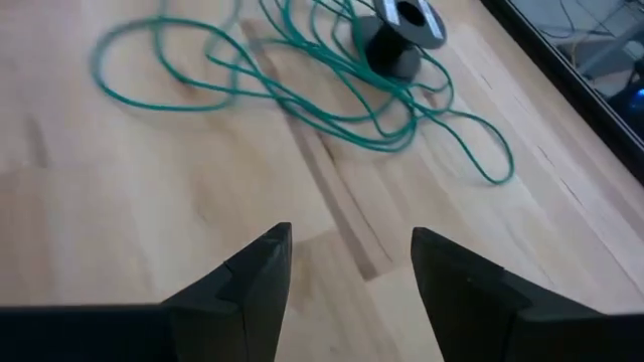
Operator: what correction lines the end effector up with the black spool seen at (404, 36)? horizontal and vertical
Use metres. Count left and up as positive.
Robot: [-0.045, 0.072]
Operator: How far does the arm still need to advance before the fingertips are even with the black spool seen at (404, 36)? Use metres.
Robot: 0.151
